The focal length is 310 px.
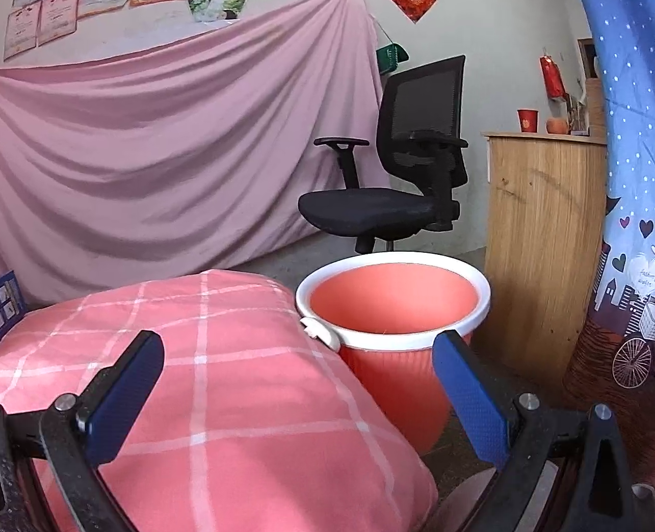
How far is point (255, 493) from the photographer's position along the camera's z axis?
0.12m

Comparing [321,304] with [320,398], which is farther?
[321,304]

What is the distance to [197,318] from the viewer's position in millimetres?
324

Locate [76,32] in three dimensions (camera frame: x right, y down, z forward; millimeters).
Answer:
(-985, -935, 671)

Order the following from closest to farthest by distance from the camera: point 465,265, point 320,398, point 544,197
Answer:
1. point 320,398
2. point 465,265
3. point 544,197

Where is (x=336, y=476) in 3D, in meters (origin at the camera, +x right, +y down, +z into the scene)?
(0.008, 0.111, 0.138)

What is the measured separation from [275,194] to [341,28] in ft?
2.66

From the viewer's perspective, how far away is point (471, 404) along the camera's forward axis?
0.268 ft

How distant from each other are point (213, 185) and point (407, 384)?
3.311ft

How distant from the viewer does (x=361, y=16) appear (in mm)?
1080

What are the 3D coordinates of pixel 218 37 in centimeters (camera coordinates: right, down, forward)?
(-39.8, -87.9, 91.7)

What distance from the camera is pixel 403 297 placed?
541 millimetres

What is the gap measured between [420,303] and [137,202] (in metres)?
1.01

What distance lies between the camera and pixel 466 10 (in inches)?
52.63

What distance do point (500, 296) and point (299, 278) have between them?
33.99 inches

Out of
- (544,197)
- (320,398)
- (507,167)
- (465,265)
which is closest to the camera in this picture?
(320,398)

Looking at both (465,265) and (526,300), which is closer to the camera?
(465,265)

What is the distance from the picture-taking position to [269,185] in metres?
1.15

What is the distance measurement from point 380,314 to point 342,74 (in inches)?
41.83

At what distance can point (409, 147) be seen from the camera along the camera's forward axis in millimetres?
1073

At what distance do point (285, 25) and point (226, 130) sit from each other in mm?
533

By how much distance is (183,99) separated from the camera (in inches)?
37.31
